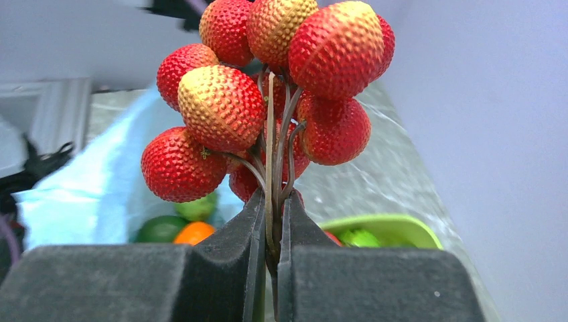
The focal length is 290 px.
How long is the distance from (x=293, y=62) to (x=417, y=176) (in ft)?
2.01

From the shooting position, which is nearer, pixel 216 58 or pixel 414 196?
pixel 216 58

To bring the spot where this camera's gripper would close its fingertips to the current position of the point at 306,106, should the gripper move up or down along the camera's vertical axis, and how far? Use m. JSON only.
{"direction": "up", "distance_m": 0.043}

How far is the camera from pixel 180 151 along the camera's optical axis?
123 mm

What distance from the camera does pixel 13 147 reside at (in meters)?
0.37

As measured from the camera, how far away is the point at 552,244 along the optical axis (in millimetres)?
427

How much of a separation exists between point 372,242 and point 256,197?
1.300 ft

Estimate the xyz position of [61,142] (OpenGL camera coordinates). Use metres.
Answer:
(-0.442, 0.033, -0.557)

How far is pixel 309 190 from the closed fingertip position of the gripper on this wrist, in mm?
445

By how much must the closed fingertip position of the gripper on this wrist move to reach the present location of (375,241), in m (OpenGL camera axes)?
(0.148, -0.116, -0.329)

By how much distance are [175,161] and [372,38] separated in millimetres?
91

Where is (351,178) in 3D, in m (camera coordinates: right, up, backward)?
(0.134, -0.039, -0.620)

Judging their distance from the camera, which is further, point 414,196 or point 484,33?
point 414,196

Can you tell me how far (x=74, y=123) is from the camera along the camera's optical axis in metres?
0.58

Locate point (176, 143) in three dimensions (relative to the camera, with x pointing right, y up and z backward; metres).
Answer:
(-0.048, 0.007, -0.124)

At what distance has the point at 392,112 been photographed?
738 millimetres

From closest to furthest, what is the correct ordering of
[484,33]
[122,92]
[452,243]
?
1. [484,33]
2. [452,243]
3. [122,92]

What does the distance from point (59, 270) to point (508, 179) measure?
59.7 centimetres

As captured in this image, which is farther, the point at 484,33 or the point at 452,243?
the point at 452,243

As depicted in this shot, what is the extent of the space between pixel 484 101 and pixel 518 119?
0.07 meters

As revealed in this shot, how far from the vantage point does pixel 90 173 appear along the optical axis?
0.26 m

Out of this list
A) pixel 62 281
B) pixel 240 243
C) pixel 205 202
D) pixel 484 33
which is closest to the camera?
pixel 62 281

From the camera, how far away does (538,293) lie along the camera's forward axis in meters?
0.45

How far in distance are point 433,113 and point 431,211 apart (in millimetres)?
212

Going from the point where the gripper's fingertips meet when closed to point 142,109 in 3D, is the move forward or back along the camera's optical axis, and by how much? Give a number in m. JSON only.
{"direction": "forward", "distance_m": 0.209}

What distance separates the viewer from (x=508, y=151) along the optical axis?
0.48 m

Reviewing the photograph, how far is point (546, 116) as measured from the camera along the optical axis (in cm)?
41.6
